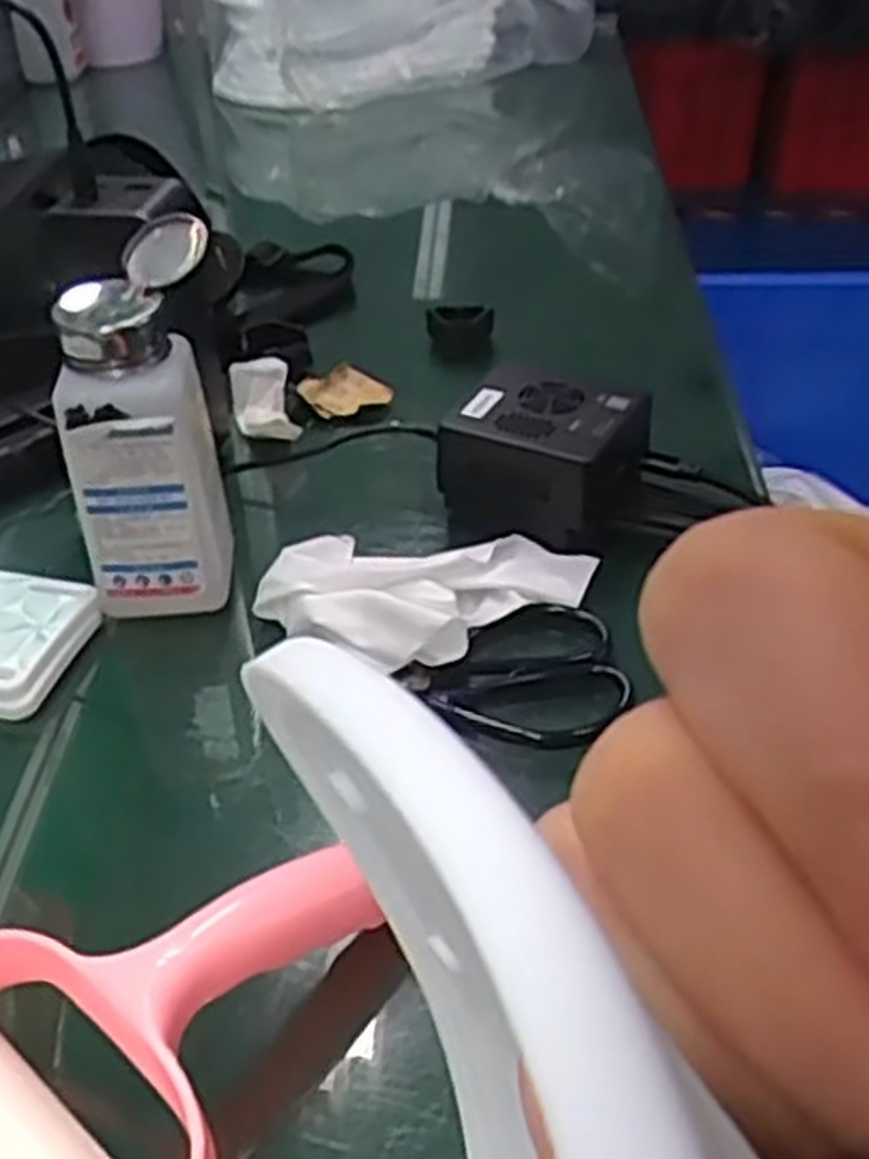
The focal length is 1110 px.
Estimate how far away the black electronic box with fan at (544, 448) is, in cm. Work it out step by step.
Opposite edges: (436, 447), (649, 447)
Real span ~ 9.9 cm
Apparent span = 649 - 436 = 213 px
Depth = focal length * real span / apparent span = 1110 * 9.9 / 213 = 51.6 cm
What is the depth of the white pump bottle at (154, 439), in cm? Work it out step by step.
Opposite edges: (147, 222), (180, 616)
Real span ~ 16.0 cm
Apparent span = sqrt((180 - 147)**2 + (616 - 222)**2) = 395 px
Depth = focal length * real span / apparent span = 1110 * 16.0 / 395 = 45.0 cm
